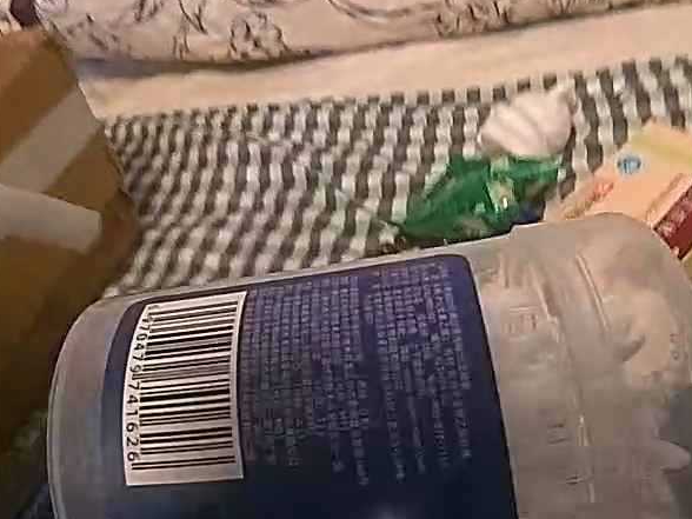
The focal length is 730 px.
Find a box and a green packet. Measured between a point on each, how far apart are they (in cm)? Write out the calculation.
Box: at (684, 185), depth ≈ 34.9 cm
Green packet: at (480, 195), depth ≈ 35.3 cm
Gap across the image ≈ 10.4 cm
Depth gap = 35.3 - 34.9 = 0.4 cm
Distance = √(gap across the image² + depth gap²) = √(10.4² + 0.4²) = 10.4 cm
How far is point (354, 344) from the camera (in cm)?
8.9
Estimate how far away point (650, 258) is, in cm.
9.4
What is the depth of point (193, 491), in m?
0.08
